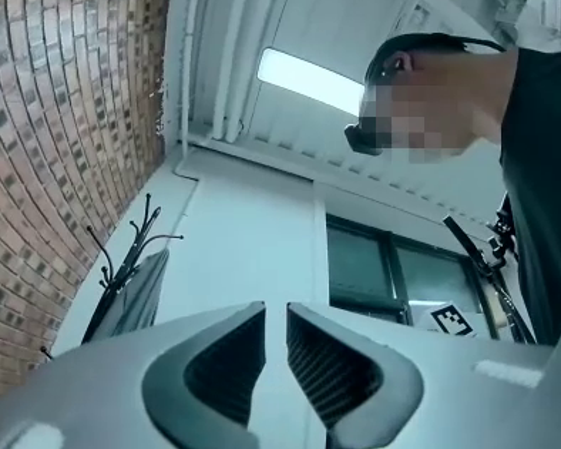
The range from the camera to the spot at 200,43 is 1.27m.
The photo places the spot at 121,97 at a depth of 0.80m.
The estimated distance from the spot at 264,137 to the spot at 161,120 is 0.93m.
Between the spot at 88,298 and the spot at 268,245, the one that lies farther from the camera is the spot at 268,245.
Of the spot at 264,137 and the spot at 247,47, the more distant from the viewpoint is the spot at 264,137.
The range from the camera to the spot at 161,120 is 1.30m.
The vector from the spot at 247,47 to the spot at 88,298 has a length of 1.70m.
